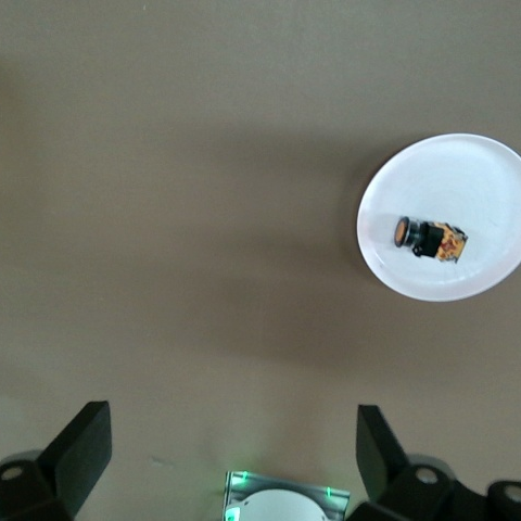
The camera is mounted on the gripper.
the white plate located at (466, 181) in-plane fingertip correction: 22.2 cm right / 11.1 cm up.
